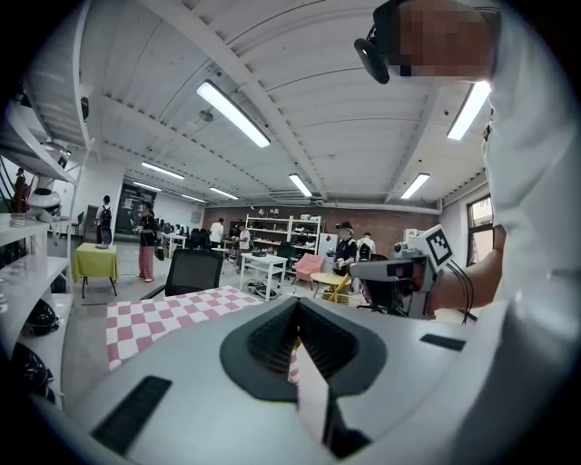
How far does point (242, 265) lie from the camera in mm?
2609

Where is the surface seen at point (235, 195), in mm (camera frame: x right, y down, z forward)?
(-2221, -1407, 5075)

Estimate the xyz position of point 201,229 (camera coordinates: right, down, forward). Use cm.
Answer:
(-432.9, -10.2, 583.3)

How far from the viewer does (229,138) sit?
218.1cm

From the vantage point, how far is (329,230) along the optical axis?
4.481m

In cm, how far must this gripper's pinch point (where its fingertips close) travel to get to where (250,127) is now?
203.0

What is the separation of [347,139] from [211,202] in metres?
5.913

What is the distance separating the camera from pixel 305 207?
15.902 feet

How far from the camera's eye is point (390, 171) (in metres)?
2.469

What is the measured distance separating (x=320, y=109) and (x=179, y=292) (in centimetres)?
257.4

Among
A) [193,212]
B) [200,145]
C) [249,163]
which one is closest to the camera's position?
[200,145]

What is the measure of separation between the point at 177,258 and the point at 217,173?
11.717ft

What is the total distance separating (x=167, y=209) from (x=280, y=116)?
572.6cm

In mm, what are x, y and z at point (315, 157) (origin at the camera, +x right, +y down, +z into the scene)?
(477, -1517, 2593)

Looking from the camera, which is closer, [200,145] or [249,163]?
[200,145]

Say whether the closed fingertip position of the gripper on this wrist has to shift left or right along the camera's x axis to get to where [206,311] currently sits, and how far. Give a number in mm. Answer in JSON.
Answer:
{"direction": "left", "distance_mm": 447}

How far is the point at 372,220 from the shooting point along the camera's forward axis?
3996mm

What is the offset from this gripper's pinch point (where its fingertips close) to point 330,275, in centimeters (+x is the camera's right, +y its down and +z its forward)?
(58.7, 62.7, 190.2)

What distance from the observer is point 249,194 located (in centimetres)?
507.7

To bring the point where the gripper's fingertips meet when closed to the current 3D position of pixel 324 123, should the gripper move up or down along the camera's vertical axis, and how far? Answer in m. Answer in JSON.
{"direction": "up", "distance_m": 1.639}

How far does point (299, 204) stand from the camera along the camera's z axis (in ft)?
16.129

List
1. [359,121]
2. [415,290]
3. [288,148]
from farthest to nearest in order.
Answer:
[288,148], [359,121], [415,290]

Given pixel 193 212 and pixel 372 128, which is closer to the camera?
pixel 372 128

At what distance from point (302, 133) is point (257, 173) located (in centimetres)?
205.0

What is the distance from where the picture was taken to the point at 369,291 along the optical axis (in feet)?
0.747

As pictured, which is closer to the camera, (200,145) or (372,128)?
(372,128)

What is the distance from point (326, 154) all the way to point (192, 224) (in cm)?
616.6
